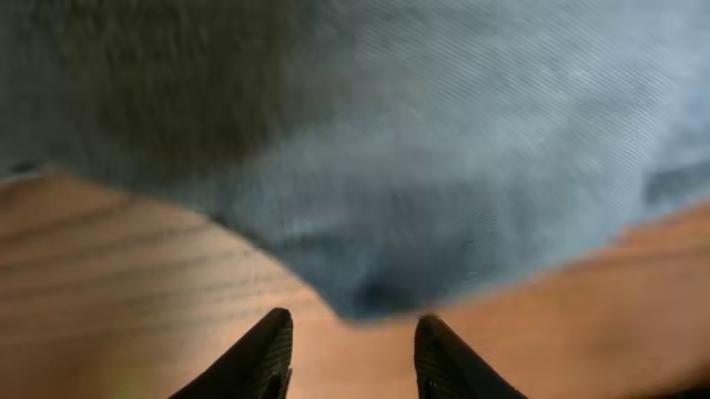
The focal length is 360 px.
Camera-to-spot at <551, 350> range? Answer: Roughly 9 in
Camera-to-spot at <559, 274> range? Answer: Roughly 7 in
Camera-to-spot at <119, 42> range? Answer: Roughly 3 in
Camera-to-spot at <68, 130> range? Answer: Roughly 4 in
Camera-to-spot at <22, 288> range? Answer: Roughly 5 in
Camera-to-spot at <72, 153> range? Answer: Roughly 4 in
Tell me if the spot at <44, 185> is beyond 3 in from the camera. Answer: Yep
